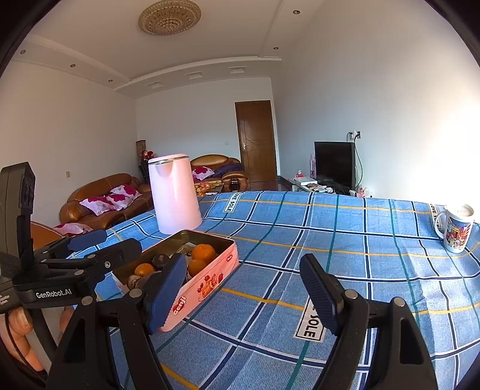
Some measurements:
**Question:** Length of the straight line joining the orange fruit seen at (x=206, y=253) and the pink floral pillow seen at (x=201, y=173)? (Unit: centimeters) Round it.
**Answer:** 344

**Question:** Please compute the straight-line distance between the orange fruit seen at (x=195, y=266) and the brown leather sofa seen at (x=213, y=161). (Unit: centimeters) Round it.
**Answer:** 385

